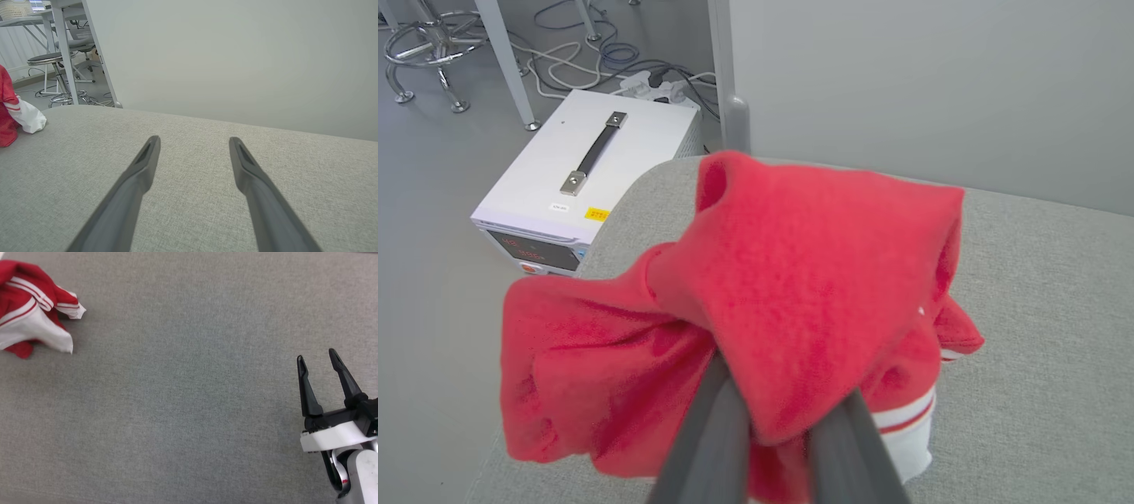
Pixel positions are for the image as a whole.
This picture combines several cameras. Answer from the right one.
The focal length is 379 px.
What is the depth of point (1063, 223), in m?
0.333
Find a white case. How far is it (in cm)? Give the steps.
Location: (592, 177)
Opposite edges: (500, 252), (659, 101)
Apparent size = sqrt((659 - 500)^2 + (252 - 101)^2) = 219 px
True size: about 39.5 cm
Distance from the camera = focal length * true size / apparent size = 379 * 39.5 / 219 = 68.4 cm
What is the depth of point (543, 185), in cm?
61.4
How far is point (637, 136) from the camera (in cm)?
67.5
